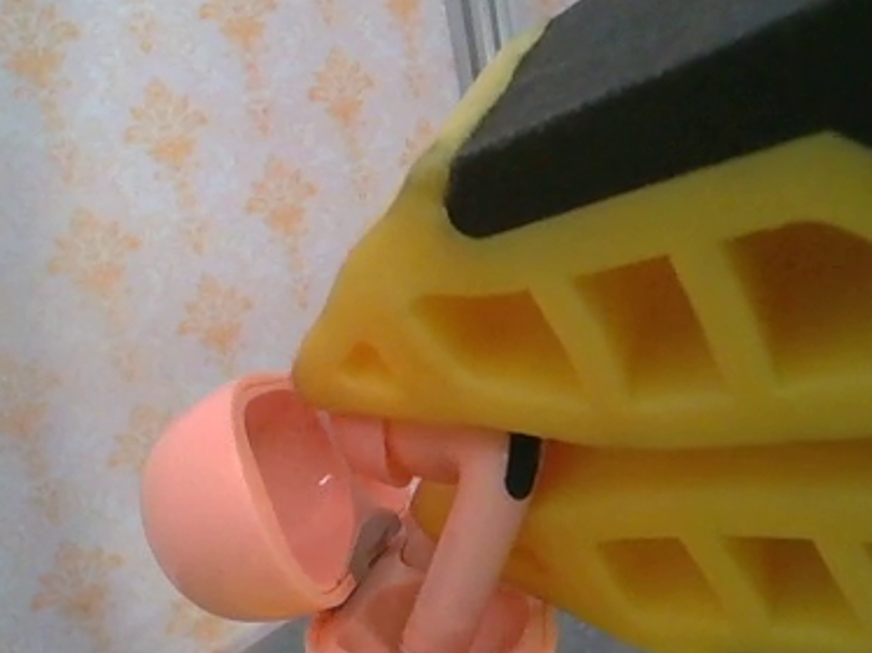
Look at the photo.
Grasp planning: width of the coral-pink charging case seen at x=259, y=504, in millimetres? Roughly 20 millimeters.
How far is the coral-pink charging case seen at x=259, y=504 from where the picture was taken, in millimetres? Roughly 69 millimeters.
